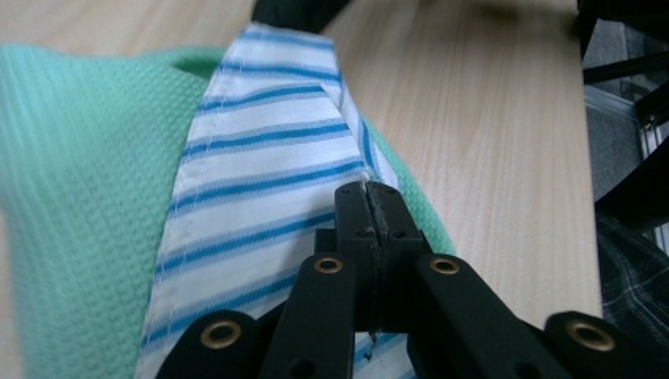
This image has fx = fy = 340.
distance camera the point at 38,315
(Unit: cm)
10 cm
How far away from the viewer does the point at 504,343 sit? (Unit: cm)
5 cm
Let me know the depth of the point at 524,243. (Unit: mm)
146 mm
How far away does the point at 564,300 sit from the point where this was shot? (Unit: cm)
14 cm
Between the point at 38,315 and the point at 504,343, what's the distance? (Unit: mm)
127 mm
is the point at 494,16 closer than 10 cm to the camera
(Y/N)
N
